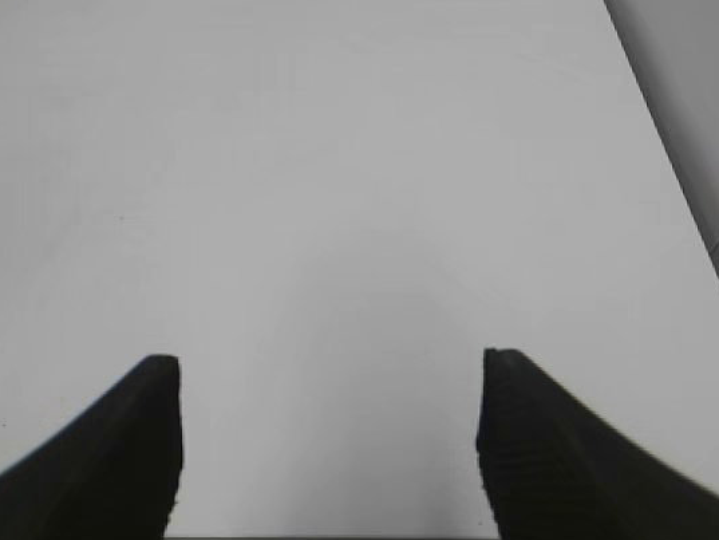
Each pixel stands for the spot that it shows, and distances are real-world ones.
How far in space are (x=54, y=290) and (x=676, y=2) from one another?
1.765ft

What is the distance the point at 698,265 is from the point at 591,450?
1.356 ft

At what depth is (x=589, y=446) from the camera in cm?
8.7

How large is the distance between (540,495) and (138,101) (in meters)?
0.485

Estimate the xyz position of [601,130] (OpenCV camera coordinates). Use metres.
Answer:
(0.189, -0.109, 0.520)

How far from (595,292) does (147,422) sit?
14.95 inches

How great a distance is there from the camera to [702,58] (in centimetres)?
52.8

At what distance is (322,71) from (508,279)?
239 millimetres

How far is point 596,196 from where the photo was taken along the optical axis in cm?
47.9

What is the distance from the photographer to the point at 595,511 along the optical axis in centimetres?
7.6

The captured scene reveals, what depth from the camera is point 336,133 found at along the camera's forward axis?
0.500 metres

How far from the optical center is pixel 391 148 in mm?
495

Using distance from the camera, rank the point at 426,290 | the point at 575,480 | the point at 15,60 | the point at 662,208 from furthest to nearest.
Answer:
the point at 15,60
the point at 662,208
the point at 426,290
the point at 575,480

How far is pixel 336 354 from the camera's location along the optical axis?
1.286 feet

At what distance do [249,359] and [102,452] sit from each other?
0.306 m

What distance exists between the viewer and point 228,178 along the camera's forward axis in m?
0.467

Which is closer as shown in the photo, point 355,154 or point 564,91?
point 355,154

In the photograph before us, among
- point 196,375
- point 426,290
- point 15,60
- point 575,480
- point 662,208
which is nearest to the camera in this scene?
point 575,480

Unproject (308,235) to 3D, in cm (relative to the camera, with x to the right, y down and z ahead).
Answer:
(-3.4, -2.4, 44.3)

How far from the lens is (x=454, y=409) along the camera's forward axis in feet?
1.239

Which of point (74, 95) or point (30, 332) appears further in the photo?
point (74, 95)

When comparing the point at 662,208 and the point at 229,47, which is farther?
the point at 229,47

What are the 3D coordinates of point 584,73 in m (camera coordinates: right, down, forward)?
(0.189, -0.166, 0.560)
